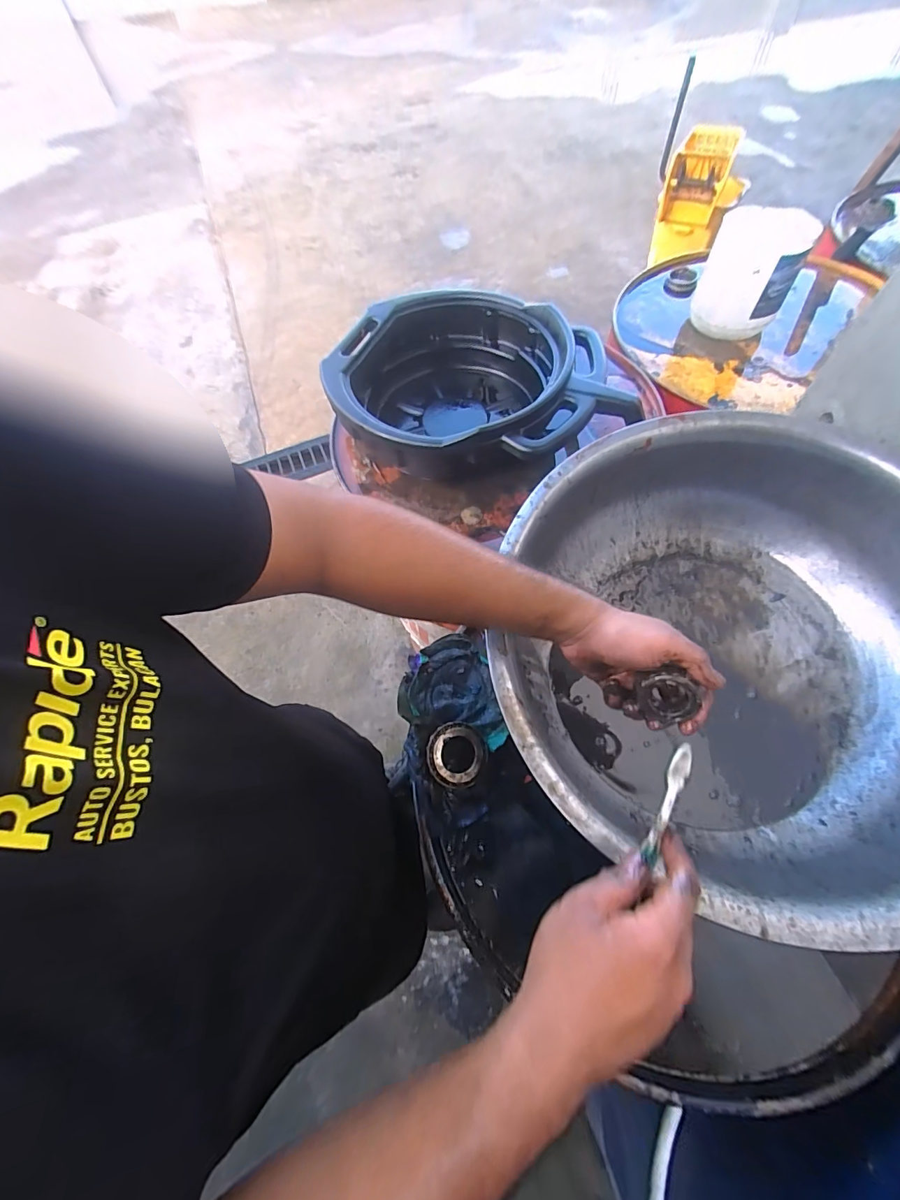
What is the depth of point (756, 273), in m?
0.741
